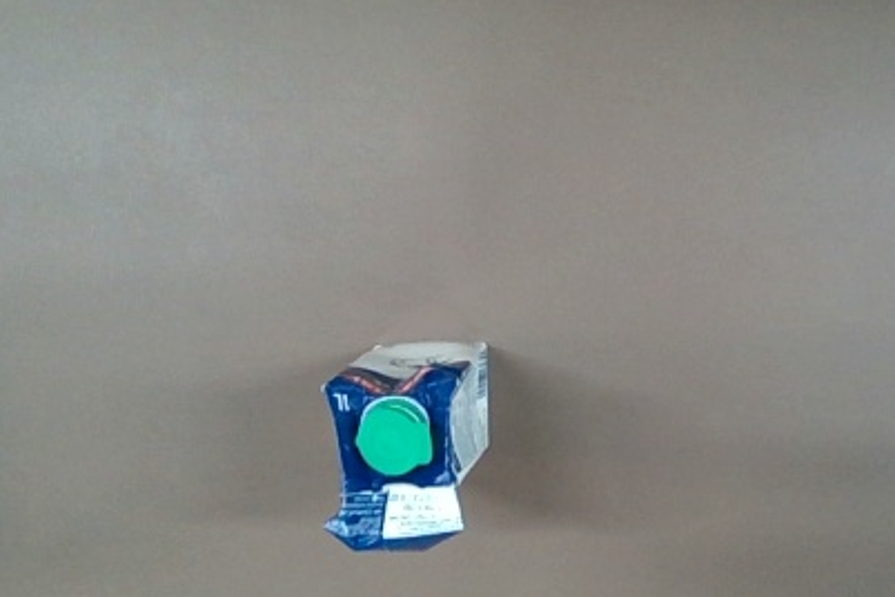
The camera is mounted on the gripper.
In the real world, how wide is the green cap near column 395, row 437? That'd be about 3.2 centimeters.
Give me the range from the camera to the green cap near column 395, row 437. The green cap near column 395, row 437 sits about 37.4 centimeters away.
